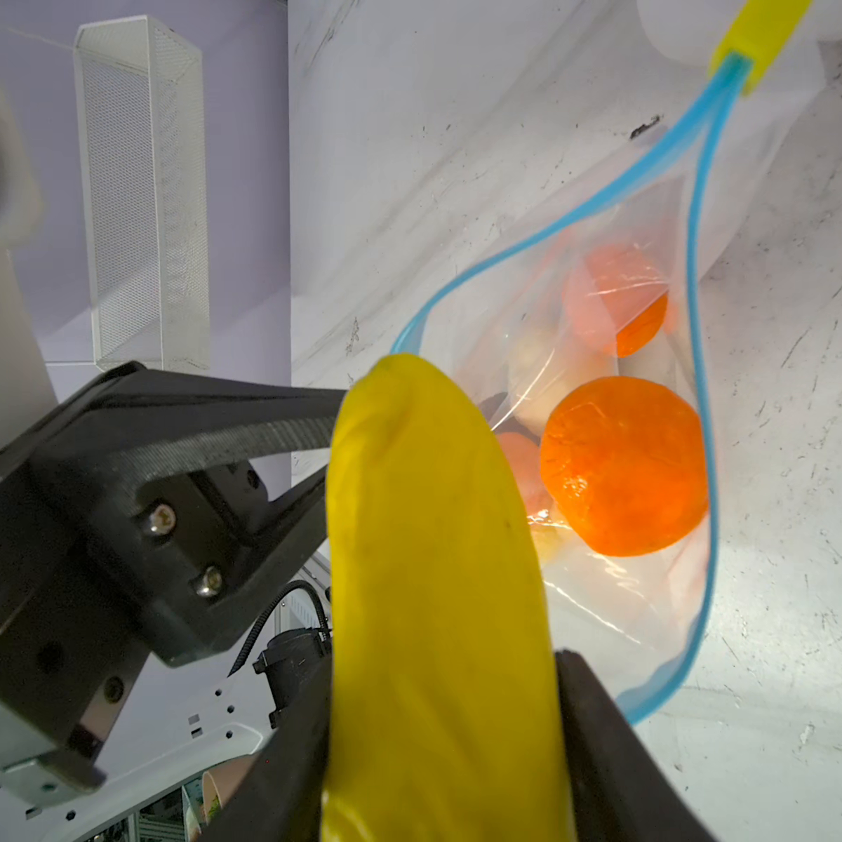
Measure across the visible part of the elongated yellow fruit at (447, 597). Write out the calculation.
Actual size: about 3.3 cm
Edge pixels: (330, 597), (544, 597)
Apparent size = 544 - 330 = 214 px
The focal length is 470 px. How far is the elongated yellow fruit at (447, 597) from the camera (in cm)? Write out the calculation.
Depth = focal length * actual size / apparent size = 470 * 3.3 / 214 = 7.2 cm
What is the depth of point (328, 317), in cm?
61.0
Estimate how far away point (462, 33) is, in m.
0.398
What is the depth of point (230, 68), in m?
0.624
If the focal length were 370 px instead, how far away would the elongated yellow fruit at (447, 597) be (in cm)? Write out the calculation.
Depth = focal length * actual size / apparent size = 370 * 3.3 / 214 = 5.7 cm
